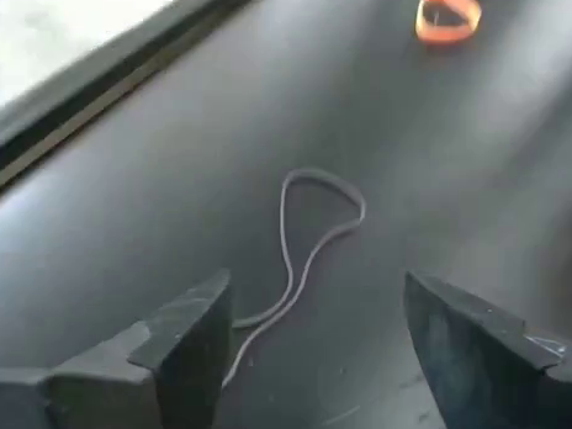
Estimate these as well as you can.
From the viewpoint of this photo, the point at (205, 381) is 80 millimeters away.
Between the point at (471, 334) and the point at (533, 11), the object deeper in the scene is the point at (533, 11).
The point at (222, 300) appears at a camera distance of 89 millimeters.
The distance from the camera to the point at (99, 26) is 300 millimeters.
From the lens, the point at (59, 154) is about 242 millimeters away.
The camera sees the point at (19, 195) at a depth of 225 millimeters.
